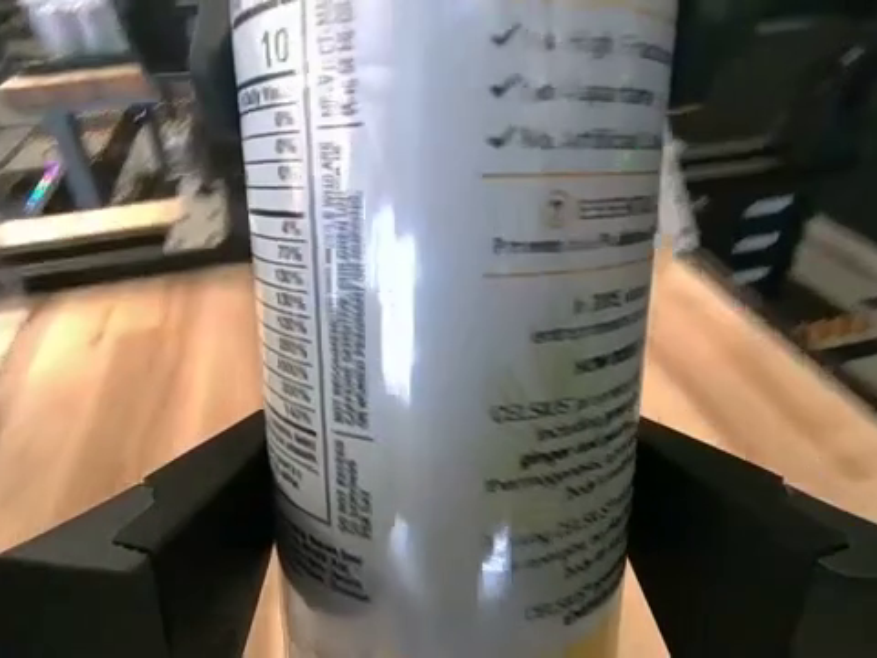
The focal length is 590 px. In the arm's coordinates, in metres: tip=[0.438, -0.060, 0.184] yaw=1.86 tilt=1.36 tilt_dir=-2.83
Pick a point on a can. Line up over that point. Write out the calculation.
Can: at (454, 119)
Going straight down, the gripper lands: below the picture
Error right in the picture ≈ 0.001 m
Error up in the picture ≈ -0.019 m, ignoring height (the point only appears above the landing spot because of the viewpoint)
Picture right, in the arm's axes = (cos(yaw), sin(yaw)) = (cos(1.86), sin(1.86)) = (-0.285, 0.958)
Picture up, in the arm's axes = (-sin(yaw), cos(yaw)) = (-0.958, -0.285)
Move = error right × picture right + error up × picture up = 0.001 × (-0.285, 0.958) + (-0.019) × (-0.958, -0.285) = (0.018, 0.006) m
Goal = tip + move = (0.438, -0.060) + (0.018, 0.006) = (0.456, -0.054) m
Distance to move = √(0.018² + 0.006²) = 0.019 m
Lined up to begin with (within 0.02 m)? 0.019 < 0.02, so yes
